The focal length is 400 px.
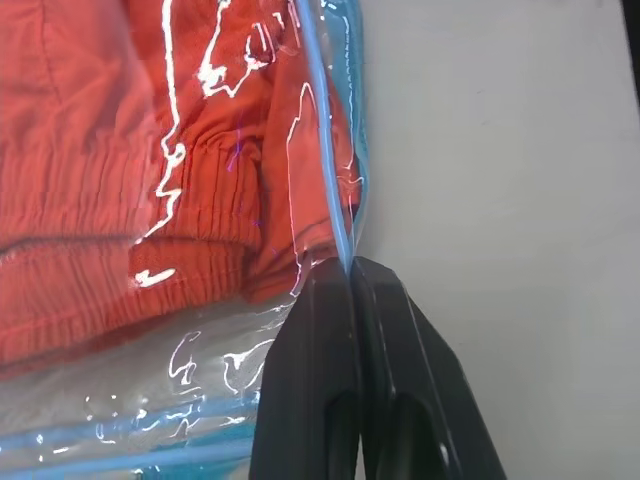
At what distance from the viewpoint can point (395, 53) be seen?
0.16 meters

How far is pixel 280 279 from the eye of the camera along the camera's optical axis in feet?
0.39

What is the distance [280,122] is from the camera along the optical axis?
0.12 meters

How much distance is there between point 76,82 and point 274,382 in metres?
0.12

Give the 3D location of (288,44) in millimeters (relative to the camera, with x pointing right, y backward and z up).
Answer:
(-10, -126, 63)

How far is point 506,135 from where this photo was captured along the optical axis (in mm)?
155

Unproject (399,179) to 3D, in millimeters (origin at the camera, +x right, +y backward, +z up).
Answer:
(31, -155, 24)

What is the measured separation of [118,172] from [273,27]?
67 mm

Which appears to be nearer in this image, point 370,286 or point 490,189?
point 370,286

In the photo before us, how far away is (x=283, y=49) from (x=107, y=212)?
74mm

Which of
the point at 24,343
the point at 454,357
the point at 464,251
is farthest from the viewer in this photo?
the point at 464,251

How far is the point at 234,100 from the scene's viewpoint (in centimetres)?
12.1

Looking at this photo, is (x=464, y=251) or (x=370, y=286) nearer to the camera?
(x=370, y=286)

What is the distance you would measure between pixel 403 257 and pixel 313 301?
0.09 meters

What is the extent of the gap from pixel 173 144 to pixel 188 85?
2.1 centimetres

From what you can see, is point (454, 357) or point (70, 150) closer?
point (454, 357)

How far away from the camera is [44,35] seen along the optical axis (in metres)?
0.13

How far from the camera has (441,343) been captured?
6.6 centimetres

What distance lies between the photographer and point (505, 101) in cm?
15.6

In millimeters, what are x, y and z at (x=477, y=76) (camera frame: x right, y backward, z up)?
(64, -158, 67)

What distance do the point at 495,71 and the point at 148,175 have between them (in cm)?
13.7

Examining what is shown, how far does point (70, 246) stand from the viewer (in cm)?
11.2

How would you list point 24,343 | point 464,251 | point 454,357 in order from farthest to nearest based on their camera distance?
point 464,251
point 24,343
point 454,357
